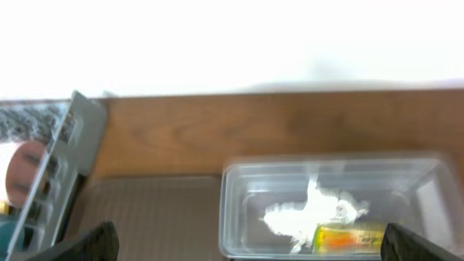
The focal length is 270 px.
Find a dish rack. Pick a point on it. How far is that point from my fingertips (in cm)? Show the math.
Where the fingertips would meet: at (245, 246), depth: about 9.5 cm
Dish rack: at (69, 155), depth: about 49.7 cm
Forward = object depth - fingertip depth = 49.7 - 9.5 = 40.2 cm
Right of the fingertips: about -33.0 cm
Down from the fingertips: about -2.0 cm
Distance = sqrt(forward^2 + right^2 + down^2) = sqrt(40.2^2 + (-33.0)^2 + (-2.0)^2) = 52.0 cm
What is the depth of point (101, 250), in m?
0.086
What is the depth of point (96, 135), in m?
0.569
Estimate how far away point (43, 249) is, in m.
0.432
